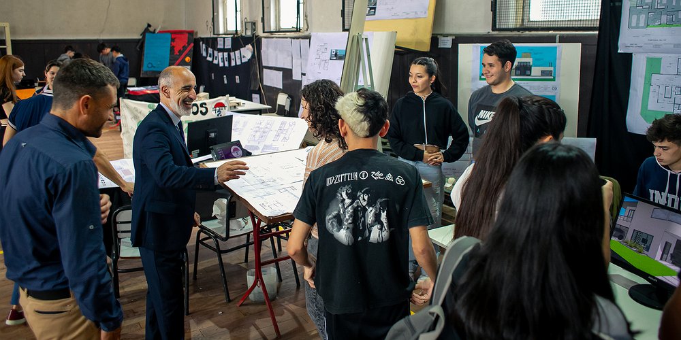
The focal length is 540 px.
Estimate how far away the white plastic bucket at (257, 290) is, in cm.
374.2
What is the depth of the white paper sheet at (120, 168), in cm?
405.1
